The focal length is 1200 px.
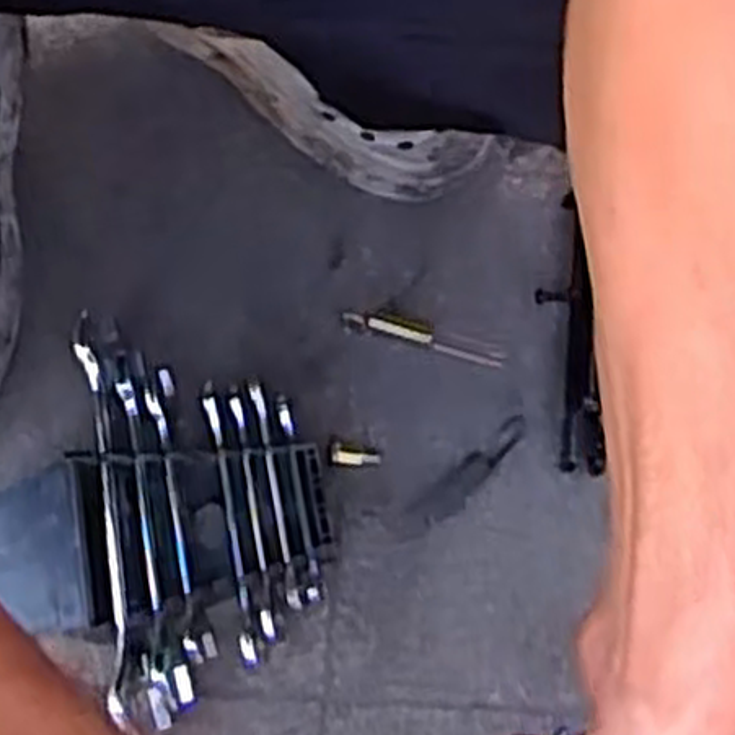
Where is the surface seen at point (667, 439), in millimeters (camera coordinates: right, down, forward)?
(81, 19, 326)

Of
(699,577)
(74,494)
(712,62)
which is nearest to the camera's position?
(712,62)

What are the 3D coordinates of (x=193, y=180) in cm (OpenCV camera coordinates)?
(-10.9, -11.7, 74.3)

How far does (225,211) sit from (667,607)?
46.2cm

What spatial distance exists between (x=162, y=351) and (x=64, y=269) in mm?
81

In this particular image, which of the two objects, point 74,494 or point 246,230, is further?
point 246,230

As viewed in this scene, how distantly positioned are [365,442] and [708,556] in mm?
356

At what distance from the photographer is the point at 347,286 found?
2.300 ft

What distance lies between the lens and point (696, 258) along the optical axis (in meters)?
0.30

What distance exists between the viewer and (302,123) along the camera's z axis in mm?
680

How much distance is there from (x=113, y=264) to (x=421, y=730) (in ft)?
1.02

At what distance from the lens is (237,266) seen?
2.350ft

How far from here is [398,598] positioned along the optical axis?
64.6cm

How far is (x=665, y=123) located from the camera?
295mm

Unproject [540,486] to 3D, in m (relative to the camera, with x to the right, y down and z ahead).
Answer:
(0.094, 0.064, 0.663)

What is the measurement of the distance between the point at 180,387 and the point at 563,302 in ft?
0.72

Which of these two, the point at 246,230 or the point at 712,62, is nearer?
the point at 712,62

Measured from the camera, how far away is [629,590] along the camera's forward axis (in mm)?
352

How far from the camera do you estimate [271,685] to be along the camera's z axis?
0.63m

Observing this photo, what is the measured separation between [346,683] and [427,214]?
0.877ft

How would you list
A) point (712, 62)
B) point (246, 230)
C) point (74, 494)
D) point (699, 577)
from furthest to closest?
point (246, 230), point (74, 494), point (699, 577), point (712, 62)

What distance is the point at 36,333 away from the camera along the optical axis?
0.68 metres

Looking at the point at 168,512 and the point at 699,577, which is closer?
the point at 699,577
